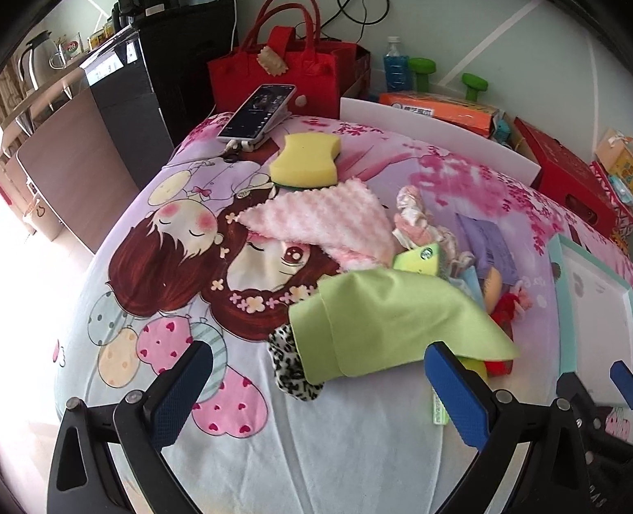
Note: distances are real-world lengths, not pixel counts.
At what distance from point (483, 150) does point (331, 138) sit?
29.0 cm

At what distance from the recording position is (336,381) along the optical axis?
0.177 metres

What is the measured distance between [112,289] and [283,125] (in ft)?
1.189

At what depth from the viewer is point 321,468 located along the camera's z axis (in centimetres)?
13.8

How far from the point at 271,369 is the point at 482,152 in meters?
0.476

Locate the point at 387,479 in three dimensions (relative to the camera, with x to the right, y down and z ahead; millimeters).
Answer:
(54, 168, 129)

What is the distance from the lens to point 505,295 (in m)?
0.200

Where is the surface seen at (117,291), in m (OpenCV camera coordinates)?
(-0.219, 0.034, 0.210)

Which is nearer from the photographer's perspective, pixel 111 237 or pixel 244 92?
pixel 111 237

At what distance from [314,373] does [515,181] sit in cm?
46.4

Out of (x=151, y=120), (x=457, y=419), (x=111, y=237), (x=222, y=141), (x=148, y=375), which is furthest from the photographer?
(x=151, y=120)

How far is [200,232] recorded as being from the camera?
0.252 m

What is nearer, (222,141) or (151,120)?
(222,141)

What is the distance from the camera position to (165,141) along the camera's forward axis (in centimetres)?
46.7

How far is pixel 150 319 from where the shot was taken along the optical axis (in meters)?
0.202

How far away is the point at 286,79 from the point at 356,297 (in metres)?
0.465

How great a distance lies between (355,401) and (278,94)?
457 mm

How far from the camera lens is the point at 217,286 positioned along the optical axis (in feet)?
0.741

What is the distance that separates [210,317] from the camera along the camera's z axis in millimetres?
207

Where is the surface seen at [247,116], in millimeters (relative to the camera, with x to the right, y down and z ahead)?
(-112, -232, 356)

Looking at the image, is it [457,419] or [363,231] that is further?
[363,231]

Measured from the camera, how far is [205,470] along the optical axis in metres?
0.132

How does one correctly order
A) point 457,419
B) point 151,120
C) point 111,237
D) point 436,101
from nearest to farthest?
point 457,419
point 111,237
point 436,101
point 151,120
